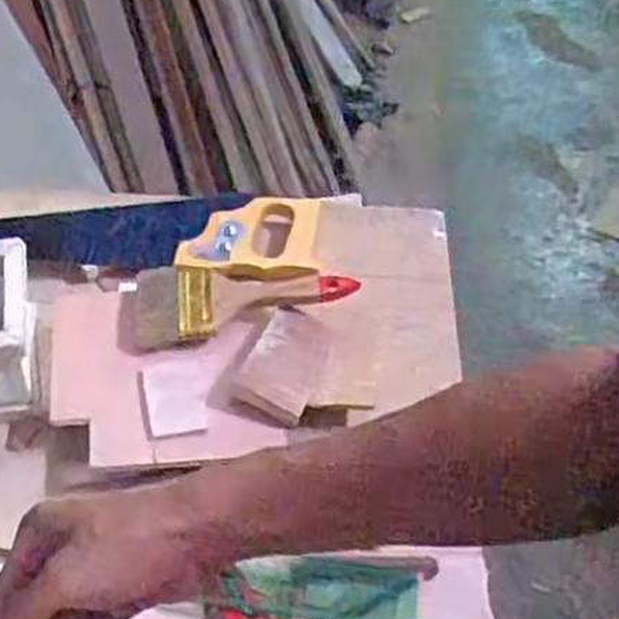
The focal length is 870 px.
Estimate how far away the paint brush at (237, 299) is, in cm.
76.6
